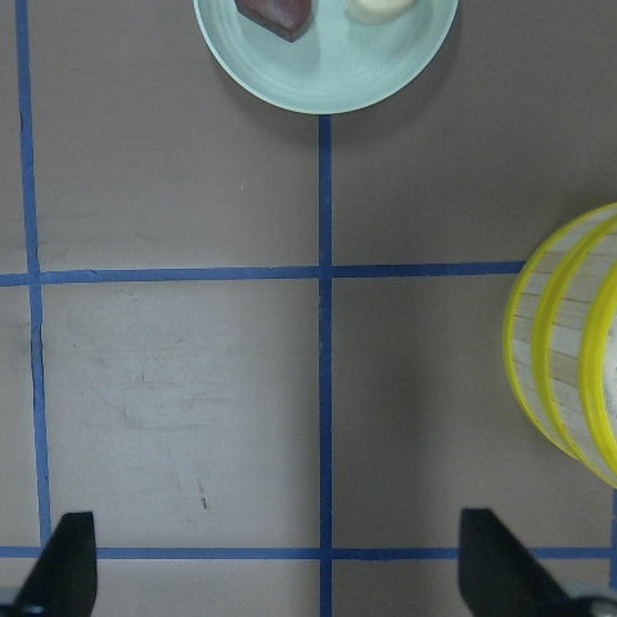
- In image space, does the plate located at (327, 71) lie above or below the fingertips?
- above
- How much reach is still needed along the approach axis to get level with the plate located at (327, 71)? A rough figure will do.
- 0.33m
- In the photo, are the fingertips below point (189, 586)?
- no
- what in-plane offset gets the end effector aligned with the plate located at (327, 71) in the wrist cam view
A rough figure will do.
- right: 0.07m and up: 0.21m
